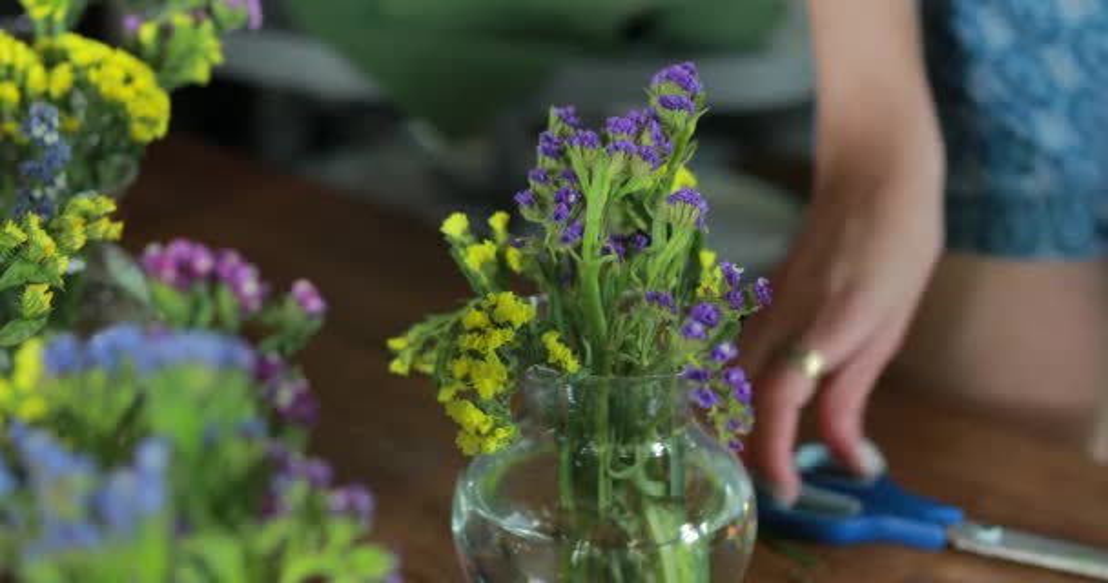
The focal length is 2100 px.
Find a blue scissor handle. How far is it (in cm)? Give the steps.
Pixel: (855, 509)
Opposite edges: (759, 492), (959, 521)
Apparent span = √((959 − 759)² + (521 − 492)²) = 202 px
Real span ≈ 9.0 cm
Depth = focal length × real span / apparent span = 2100 × 9.0 / 202 = 93.6 cm
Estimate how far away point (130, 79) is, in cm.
87.2
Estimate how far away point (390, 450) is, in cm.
100.6
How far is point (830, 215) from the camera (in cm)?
110.9
